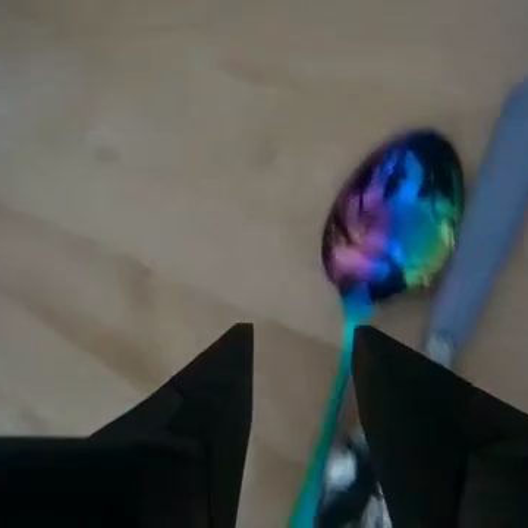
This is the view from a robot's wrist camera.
- If someone behind the camera can't find the iridescent spoon at pixel x=395, y=217, should I say check to the right or left of the matt pale-blue handle at pixel x=497, y=206?
= left
- If the iridescent spoon at pixel x=395, y=217 is the target, which direction of camera turn would worsen the aim, left or right?
= left
